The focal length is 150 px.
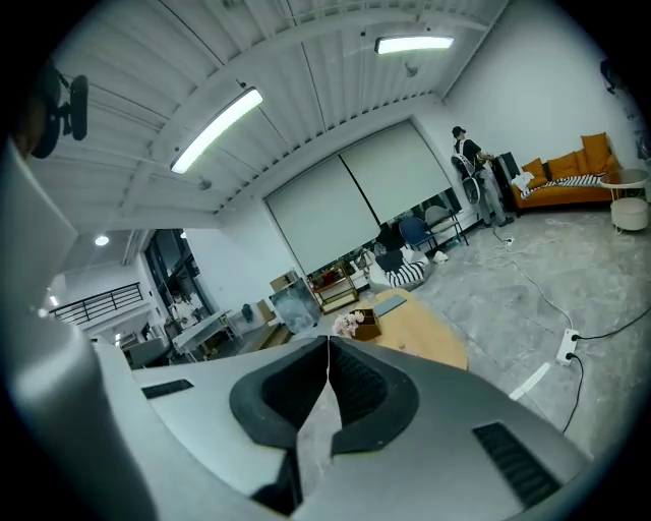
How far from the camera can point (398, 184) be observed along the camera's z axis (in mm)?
2659

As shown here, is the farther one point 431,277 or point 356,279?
point 356,279

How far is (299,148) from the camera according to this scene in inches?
98.60

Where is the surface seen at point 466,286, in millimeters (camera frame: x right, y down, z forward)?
(1463, 270, 1290)

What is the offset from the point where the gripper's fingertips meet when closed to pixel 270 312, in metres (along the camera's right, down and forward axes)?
(-1.278, 1.086, 3.034)

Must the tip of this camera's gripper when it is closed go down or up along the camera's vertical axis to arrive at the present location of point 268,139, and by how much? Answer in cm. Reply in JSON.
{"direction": "up", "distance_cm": 195.1}

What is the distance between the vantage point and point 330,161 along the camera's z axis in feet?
9.043

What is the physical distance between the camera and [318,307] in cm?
289.5

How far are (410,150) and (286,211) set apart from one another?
2.875 m

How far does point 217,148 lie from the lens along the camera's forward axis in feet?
4.996

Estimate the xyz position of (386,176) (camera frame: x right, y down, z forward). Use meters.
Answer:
(1.120, -1.652, 2.665)

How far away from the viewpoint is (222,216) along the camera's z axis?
9.833 ft

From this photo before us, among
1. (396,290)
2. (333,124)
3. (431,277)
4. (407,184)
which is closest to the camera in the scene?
(396,290)

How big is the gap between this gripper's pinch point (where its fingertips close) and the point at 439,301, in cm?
176.5

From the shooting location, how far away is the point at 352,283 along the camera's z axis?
272.8 cm

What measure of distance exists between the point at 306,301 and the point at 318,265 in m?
0.825

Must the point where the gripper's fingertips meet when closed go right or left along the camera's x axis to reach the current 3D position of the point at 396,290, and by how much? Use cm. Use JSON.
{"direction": "right", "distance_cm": 57.1}

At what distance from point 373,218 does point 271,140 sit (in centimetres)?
226.8

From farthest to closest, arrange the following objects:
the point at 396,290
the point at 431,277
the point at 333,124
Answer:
1. the point at 333,124
2. the point at 431,277
3. the point at 396,290

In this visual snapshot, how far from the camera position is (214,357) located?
7.657ft

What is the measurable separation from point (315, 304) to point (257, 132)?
3007 mm

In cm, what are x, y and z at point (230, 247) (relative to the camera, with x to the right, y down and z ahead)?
(-221.2, -29.9, 309.4)

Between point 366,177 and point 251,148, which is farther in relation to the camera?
point 366,177

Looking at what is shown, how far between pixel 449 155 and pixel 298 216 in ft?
10.928

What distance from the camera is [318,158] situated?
2632 millimetres

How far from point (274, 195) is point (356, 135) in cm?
204.9

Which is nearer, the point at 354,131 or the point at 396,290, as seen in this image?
the point at 396,290
